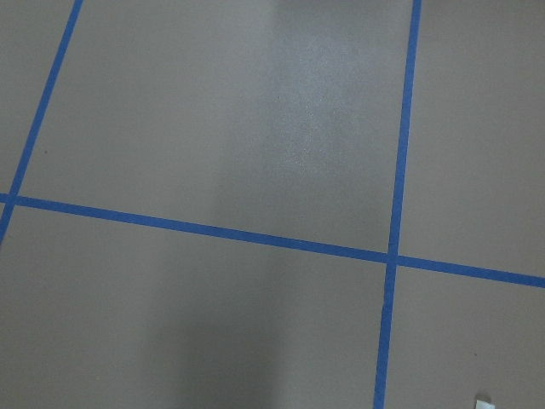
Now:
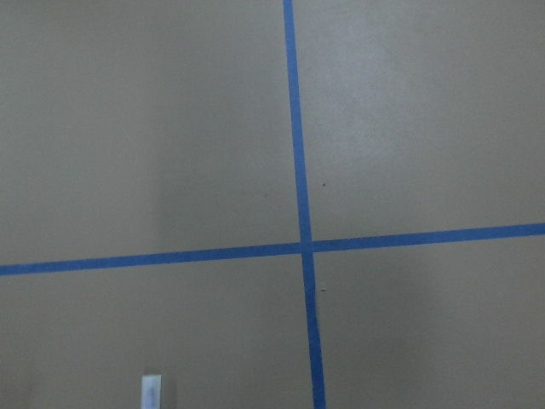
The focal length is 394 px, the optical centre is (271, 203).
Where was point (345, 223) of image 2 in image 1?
[51, 188]
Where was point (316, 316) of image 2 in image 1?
out of view
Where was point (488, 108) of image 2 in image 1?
[200, 123]
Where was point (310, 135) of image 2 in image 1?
[54, 109]
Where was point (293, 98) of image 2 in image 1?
[54, 74]
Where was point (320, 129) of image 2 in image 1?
[64, 106]
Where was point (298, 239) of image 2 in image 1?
[7, 192]
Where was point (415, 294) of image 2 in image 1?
[81, 256]
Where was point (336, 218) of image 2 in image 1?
[47, 182]
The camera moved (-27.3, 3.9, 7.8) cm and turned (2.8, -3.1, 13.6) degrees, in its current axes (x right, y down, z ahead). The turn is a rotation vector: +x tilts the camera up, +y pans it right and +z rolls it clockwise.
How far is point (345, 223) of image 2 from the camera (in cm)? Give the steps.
Match in image 1: (51, 188)
Lens distortion: small
Corrected for the turn = (51, 188) rotated by (-2.8, 3.1, -13.6) degrees = (82, 256)
Parallax in x = 82 - 345 = -263 px
Pixels from centre = 82 - 271 = -189 px
Depth = (focal length * move right - pixels from centre * move ahead) / parallax = (394 * (-27.3) - (-189) * 7.8) / (-263) = (-10756.2 - (-1474.2)) / (-263) = -9282 / (-263) = 35.3 cm
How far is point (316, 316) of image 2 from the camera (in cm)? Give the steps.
Match in image 1: out of view, so can't triangulate
Estimated depth: about 33.5 cm
